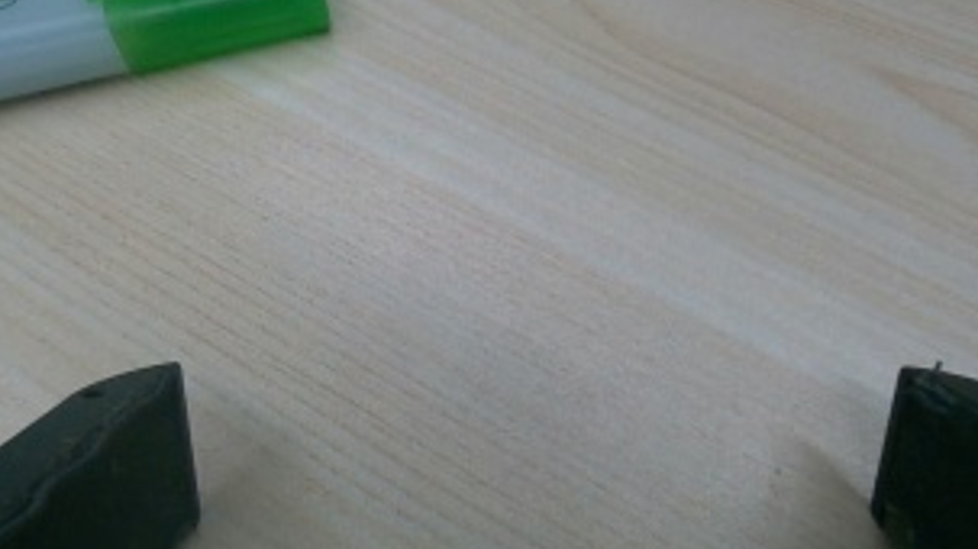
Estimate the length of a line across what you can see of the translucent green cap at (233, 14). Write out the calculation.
True span: about 3.9 cm
Edges: (108, 14), (327, 14)
Span in the image = 327 - 108 = 219 px
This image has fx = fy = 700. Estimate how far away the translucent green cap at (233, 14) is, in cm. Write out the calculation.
Depth = focal length * true span / span in the image = 700 * 3.9 / 219 = 12.5 cm
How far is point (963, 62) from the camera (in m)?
0.137
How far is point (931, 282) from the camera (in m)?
0.115
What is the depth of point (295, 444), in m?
0.103
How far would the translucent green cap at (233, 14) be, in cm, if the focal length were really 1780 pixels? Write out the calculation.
Depth = focal length * true span / span in the image = 1780 * 3.9 / 219 = 31.7 cm
